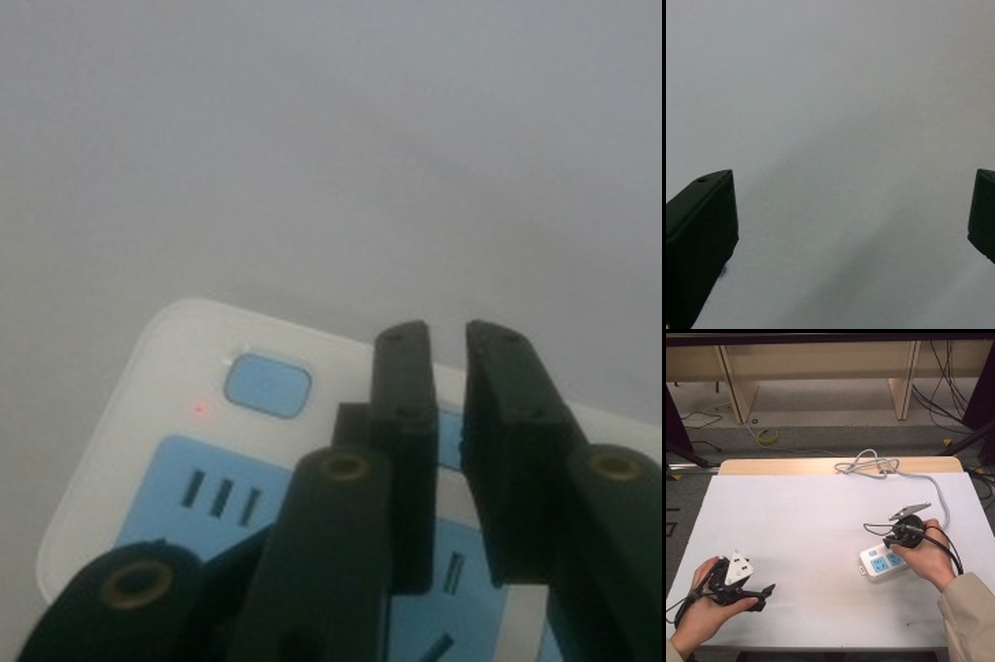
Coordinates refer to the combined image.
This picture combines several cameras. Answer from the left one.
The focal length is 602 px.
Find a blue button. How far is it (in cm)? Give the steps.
Position in the image: (265, 381)
Endpoints: (230, 372), (306, 397)
Span in pixels = √((306 - 230)² + (397 - 372)²) = 80 px
Physical span ≈ 1.8 cm
Distance from the camera = focal length × physical span / span in pixels = 602 × 1.8 / 80 = 13.5 cm
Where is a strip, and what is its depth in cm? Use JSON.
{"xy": [142, 456], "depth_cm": 12.6}
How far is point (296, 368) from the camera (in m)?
0.133
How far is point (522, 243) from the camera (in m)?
0.178
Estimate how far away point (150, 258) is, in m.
0.176
